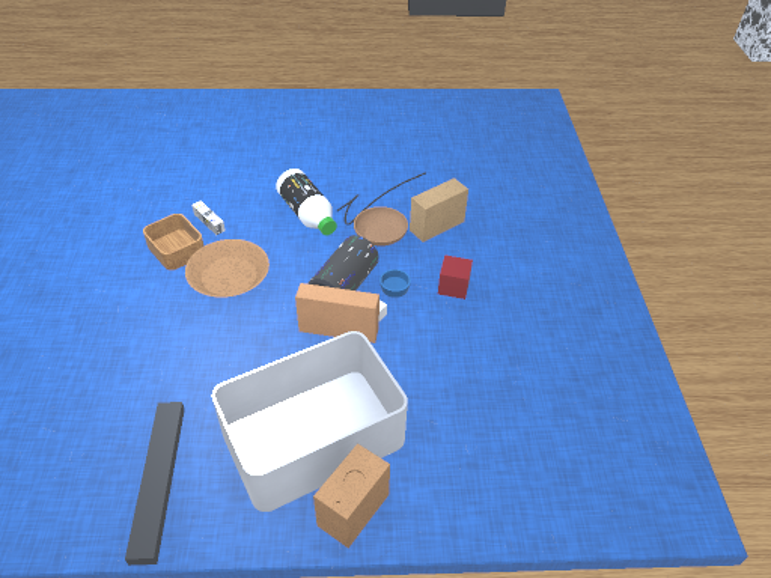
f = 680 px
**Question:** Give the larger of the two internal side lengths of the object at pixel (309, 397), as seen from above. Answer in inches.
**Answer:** 8.2

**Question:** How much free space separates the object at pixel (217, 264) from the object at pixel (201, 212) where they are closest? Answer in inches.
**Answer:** 1.6

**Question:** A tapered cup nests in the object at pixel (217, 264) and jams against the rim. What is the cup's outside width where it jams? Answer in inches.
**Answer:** 5.0

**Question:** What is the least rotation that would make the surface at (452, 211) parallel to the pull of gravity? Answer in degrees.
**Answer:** 0

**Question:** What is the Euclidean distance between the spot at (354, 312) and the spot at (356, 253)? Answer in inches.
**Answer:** 4.9

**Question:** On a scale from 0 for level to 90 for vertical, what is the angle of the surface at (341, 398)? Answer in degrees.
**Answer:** 0

